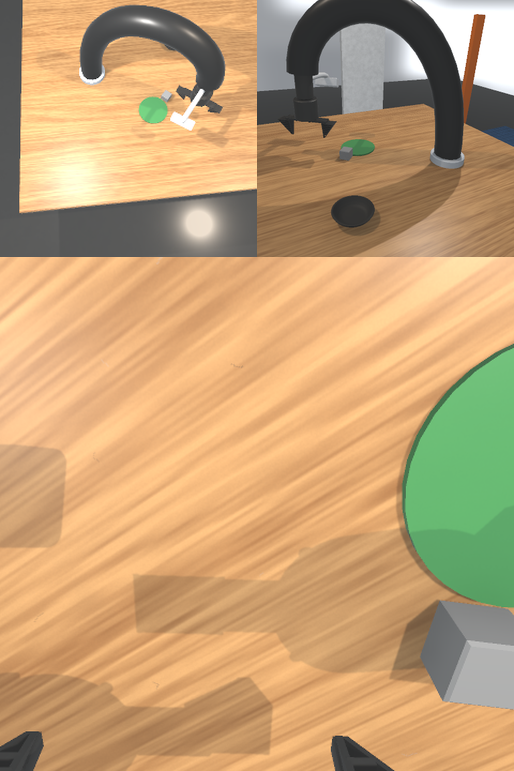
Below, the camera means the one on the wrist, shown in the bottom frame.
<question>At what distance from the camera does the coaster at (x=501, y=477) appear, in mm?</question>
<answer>Somewhere near 168 mm.</answer>
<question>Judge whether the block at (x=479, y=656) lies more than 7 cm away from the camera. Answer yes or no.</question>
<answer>Yes.</answer>
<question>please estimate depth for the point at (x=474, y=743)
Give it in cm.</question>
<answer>Looks like 22.0 cm.</answer>
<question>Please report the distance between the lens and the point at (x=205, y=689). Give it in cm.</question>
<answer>It's roughly 20.4 cm from the lens.</answer>
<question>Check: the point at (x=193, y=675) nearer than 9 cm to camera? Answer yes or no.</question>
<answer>No.</answer>
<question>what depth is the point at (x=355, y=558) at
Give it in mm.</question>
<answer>Roughly 182 mm from the viewpoint.</answer>
